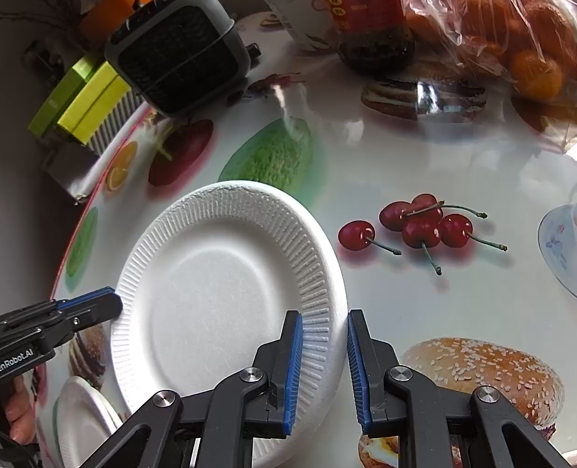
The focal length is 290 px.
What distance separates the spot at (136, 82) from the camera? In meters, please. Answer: 0.228 m
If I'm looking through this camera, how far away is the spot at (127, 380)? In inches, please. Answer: 6.1 in
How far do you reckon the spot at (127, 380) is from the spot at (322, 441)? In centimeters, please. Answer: 13.5 cm
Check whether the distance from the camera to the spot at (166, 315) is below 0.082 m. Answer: no
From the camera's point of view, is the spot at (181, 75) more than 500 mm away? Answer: no
